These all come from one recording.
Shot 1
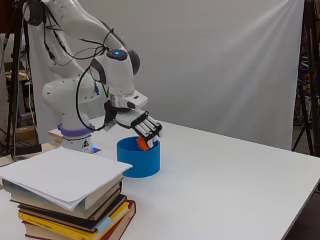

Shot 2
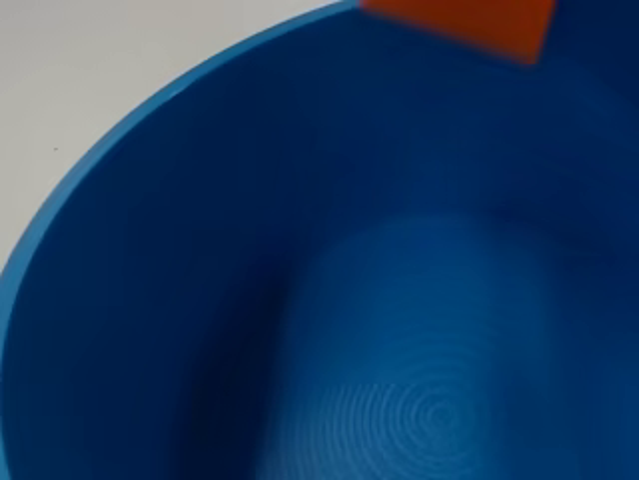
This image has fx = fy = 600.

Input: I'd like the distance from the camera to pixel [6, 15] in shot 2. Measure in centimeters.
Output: 44.4
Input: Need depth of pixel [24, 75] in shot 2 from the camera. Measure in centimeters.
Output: 38.7
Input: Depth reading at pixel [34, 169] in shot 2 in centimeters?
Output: 32.5
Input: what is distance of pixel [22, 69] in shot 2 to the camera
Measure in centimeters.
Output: 39.2
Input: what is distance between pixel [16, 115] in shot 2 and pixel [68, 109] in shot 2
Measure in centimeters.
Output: 3.4
